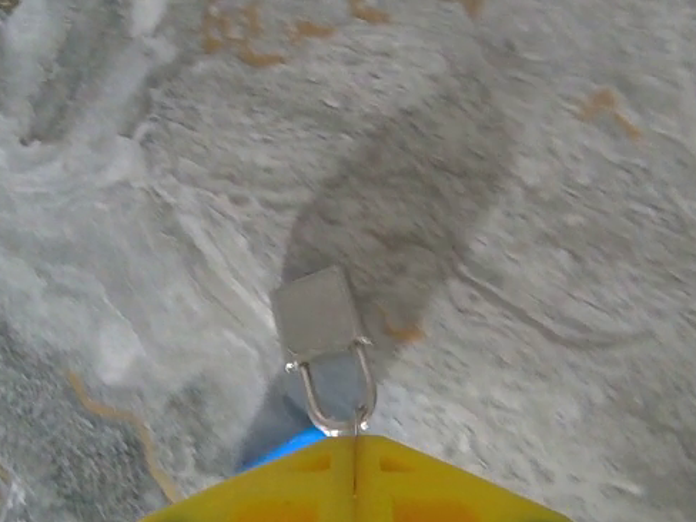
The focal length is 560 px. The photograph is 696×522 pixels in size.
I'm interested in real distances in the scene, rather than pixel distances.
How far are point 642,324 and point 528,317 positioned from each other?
26 mm

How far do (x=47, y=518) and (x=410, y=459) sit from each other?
10.9 cm

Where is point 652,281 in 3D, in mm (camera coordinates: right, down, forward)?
(67, 5, 122)

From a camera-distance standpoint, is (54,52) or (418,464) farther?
(54,52)

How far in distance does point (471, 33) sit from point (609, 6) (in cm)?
2.8

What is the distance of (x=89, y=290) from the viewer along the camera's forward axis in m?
0.126

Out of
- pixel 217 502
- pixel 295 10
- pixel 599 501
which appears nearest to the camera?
pixel 217 502

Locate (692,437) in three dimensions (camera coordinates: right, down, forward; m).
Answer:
(0.080, 0.041, 0.130)

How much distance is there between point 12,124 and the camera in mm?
119

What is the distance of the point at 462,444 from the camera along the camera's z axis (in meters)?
0.132

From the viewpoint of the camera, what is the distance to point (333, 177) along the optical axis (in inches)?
4.70

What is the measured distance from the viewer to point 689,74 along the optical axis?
11.3cm

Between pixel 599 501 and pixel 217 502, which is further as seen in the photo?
pixel 599 501

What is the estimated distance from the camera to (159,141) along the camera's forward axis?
11.9 cm

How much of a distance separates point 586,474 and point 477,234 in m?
0.064

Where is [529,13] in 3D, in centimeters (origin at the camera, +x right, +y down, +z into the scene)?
(3.6, -5.0, 11.1)

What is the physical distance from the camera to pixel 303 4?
0.368 ft

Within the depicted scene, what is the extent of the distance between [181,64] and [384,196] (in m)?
0.050

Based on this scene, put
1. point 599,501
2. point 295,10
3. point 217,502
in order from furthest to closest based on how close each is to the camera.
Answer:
point 599,501
point 295,10
point 217,502

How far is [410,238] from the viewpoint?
0.122m

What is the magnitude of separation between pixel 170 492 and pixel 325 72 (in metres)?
0.105

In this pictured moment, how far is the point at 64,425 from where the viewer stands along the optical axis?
13.3 centimetres
